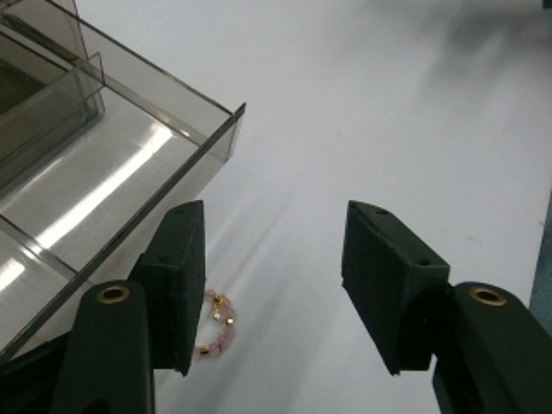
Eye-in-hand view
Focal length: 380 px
Prompt: Depth of pixel column 102, row 64 from the viewer? Use a full sentence.
Response: Pixel column 102, row 64 appears at a camera distance of 150 mm.

Prompt: 300 mm — is pixel column 197, row 100 closer than that to the camera?
Response: yes

Prompt: what is distance of pixel column 49, row 176 to the camera
Use a full sentence.
Response: Pixel column 49, row 176 sits 171 mm from the camera.

Prompt: How much distance separates the camera from pixel column 333, row 238? Use a full sentence.
Response: Pixel column 333, row 238 has a depth from the camera of 182 mm.

Prompt: farther from camera: pixel column 76, row 202 or pixel column 145, row 342? Use a full sentence.
Response: Checking pixel column 76, row 202 against pixel column 145, row 342, the farther from the camera turns out to be pixel column 76, row 202.

Prompt: Report the point-to-point distance between pixel column 197, row 100 and pixel column 83, row 92. Use a full sentence.
Response: The estimated distance from pixel column 83, row 92 to pixel column 197, row 100 is 75 mm.

Prompt: Please report the distance between the lens and pixel column 83, row 92. Use a full sentence.
Response: Relative to the camera, pixel column 83, row 92 sits at a depth of 172 mm.

